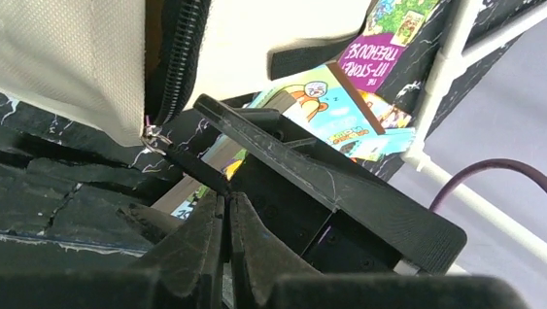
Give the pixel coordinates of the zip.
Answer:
(186,18)

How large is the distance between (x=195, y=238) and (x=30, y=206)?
0.285m

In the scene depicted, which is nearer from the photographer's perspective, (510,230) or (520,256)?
(510,230)

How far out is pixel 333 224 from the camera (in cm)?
19.7

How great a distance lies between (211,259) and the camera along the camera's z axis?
83 millimetres

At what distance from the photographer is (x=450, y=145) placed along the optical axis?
34.55 inches

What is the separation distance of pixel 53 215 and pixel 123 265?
0.423 feet

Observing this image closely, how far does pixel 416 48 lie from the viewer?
0.582 metres

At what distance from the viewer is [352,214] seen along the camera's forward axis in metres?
0.175

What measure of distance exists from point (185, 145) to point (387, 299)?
37.1 cm

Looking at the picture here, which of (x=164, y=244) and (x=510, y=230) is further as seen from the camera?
(x=510, y=230)

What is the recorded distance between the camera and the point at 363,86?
1.616 feet

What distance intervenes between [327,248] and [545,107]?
79.4cm

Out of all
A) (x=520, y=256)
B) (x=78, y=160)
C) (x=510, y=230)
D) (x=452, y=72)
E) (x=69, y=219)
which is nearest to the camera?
(x=78, y=160)

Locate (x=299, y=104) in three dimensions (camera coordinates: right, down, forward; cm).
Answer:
(2.5, -5.1, 43.2)

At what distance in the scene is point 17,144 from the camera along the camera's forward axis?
27.7 cm

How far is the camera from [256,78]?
0.361 m

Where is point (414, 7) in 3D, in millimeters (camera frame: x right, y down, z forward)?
(147, -156, 456)
